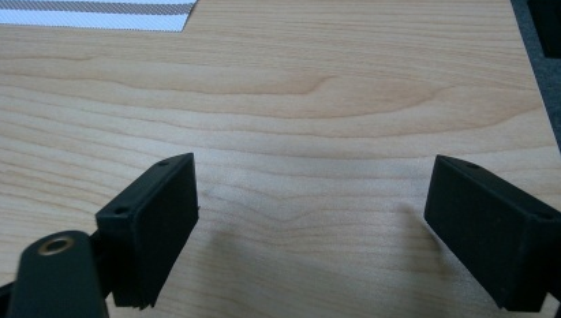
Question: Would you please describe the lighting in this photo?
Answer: Soft and somewhat dim, with faint shadows.

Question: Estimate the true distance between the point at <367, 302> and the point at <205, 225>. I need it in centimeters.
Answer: 6.3 centimeters

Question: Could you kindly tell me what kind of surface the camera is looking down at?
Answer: A light surface with a wood-grain pattern.

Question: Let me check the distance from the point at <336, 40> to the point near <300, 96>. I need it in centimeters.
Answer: 4.3 centimeters

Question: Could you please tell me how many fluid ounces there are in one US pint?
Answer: 16 US fluid ounces.

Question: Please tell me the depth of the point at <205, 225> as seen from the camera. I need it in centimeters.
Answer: 11.4 centimeters

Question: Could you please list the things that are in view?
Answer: Two black gripper fingers, a wood-grain surface, part of a striped grey and white item, and a dark area at the right edge.

